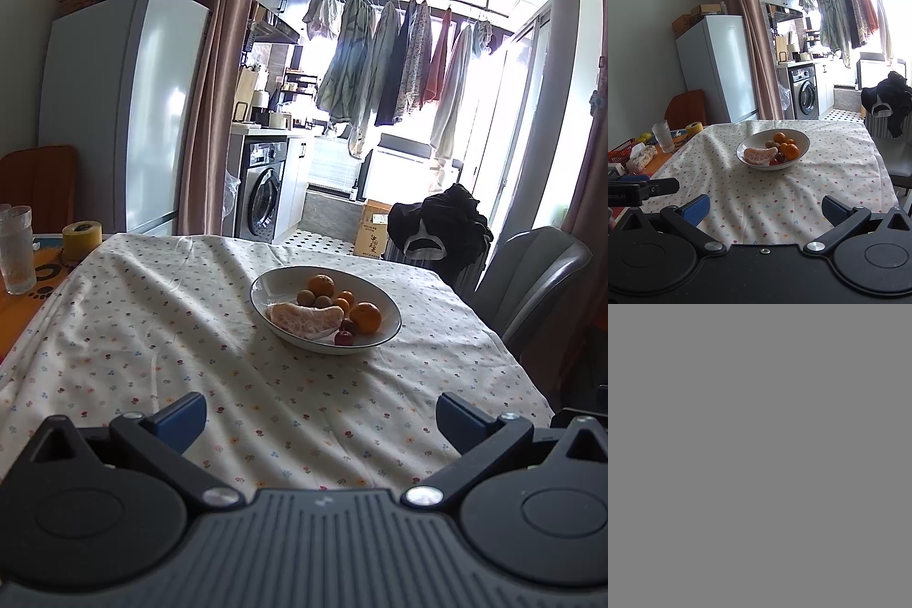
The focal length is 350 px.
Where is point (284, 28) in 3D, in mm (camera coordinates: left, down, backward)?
(155, -1781, -1716)

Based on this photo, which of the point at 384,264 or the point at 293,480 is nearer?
the point at 293,480

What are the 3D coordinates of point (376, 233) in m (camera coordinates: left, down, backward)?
(-0.553, -0.541, -2.590)

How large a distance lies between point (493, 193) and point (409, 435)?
166.9cm

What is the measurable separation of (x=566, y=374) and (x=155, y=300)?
5.189ft

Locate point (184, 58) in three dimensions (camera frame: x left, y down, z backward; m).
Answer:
(0.438, -0.879, -0.965)

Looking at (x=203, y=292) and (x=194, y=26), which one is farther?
(x=194, y=26)

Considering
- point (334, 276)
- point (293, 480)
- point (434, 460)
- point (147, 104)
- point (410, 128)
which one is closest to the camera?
point (293, 480)

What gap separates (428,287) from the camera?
65.0 cm

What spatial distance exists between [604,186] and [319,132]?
2.324m

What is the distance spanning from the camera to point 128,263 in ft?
1.694

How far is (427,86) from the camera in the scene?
1771mm

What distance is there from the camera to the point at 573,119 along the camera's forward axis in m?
0.890

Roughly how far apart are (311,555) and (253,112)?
241.4 centimetres

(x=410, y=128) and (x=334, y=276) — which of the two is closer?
(x=334, y=276)

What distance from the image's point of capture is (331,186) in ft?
9.709

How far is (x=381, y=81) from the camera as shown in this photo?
6.035 ft

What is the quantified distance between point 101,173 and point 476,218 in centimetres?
142.2

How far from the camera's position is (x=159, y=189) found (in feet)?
3.762

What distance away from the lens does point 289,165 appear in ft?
7.609

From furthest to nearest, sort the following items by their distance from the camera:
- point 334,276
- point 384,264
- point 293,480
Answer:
point 384,264
point 334,276
point 293,480

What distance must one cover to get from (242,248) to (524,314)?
79.4 cm

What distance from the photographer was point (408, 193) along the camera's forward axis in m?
2.755
